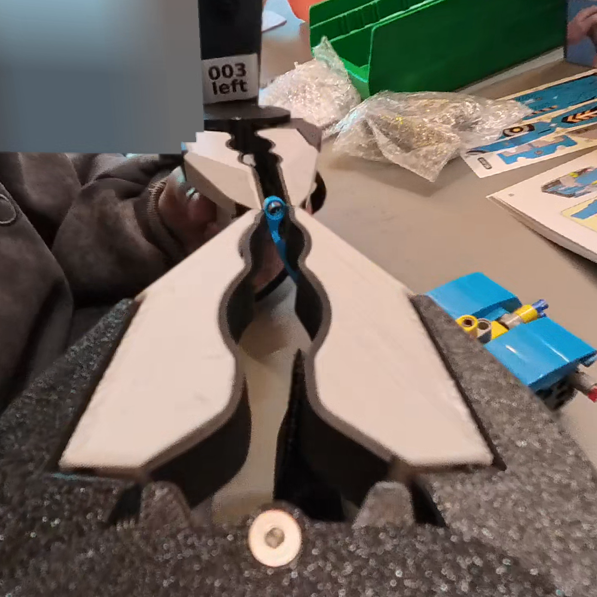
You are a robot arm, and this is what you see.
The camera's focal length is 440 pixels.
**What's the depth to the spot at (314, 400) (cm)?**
7.5cm

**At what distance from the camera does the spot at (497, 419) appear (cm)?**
7.3cm

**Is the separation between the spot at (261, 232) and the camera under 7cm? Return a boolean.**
False

